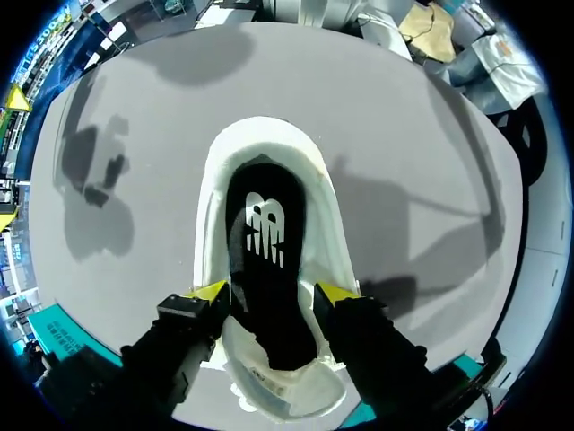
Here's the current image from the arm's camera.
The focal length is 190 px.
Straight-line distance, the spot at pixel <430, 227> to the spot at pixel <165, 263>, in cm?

approx. 33.5 cm

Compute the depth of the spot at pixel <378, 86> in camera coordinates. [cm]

approx. 18.9 cm

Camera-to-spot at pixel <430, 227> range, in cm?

approx. 19.6 cm

